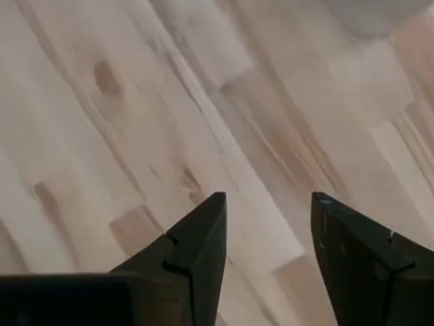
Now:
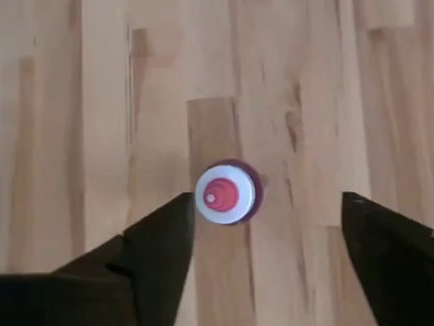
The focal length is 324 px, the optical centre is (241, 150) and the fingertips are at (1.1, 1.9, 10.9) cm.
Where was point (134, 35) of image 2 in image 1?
[37, 191]
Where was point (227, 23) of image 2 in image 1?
[103, 143]
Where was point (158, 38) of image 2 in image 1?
[57, 184]
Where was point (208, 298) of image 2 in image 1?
out of view
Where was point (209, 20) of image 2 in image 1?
[88, 148]
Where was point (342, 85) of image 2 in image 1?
[222, 148]
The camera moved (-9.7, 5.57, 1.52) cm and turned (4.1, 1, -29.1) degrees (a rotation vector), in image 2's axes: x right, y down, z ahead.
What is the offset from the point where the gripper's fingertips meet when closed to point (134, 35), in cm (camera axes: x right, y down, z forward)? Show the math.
In image 1: (37, 191)
Lens distortion: small
With the camera's turn undone = (37, 191) rotated by (-4.1, -1, 29.1) degrees = (29, 107)
Shift in x = 29 − 134 = -105 px
Pixels from centre = 29 − 241 = -212 px
Depth = (focal length × move right − pixels from centre × move ahead) ÷ shift = (324 × (-9.7) − (-212) × 1.52) ÷ (-105) = (-3142.8 − (-322.24)) ÷ (-105) = -2820.56 ÷ (-105) = 26.9 cm
Right of the camera = (x − centre x) × depth ÷ focal length = (134 − 241) × 26.9 ÷ 324 = -8.9 cm
Down from the camera = (y − centre y) × depth ÷ focal length = (35 − 150) × 26.9 ÷ 324 = -9.5 cm
From the fingertips = (right, down, depth) − fingertips = (-8.9, -9.5, 26.9) − (1.1, 1.9, 10.9) = (-10.0, -11.4, 16.0) cm
Between the fingers? no
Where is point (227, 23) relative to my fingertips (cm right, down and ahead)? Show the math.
In image 1: (103, 143)
Lens distortion: small
With the camera's turn undone = (103, 143) rotated by (-4.1, -1, 29.1) degrees = (113, 98)
Shift in x = 113 − 227 = -114 px
Pixels from centre = 113 − 241 = -128 px
Depth = (focal length × move right − pixels from centre × move ahead) ÷ shift = (324 × (-9.7) − (-128) × 1.52) ÷ (-114) = (-3142.8 − (-194.56)) ÷ (-114) = -2948.24 ÷ (-114) = 25.9 cm
Right of the camera = (x − centre x) × depth ÷ focal length = (227 − 241) × 25.9 ÷ 324 = -1.1 cm
Down from the camera = (y − centre y) × depth ÷ focal length = (23 − 150) × 25.9 ÷ 324 = -10.2 cm
From the fingertips = (right, down, depth) − fingertips = (-1.1, -10.2, 25.9) − (1.1, 1.9, 10.9) = (-2.2, -12.1, 15.0) cm
Between the fingers? no
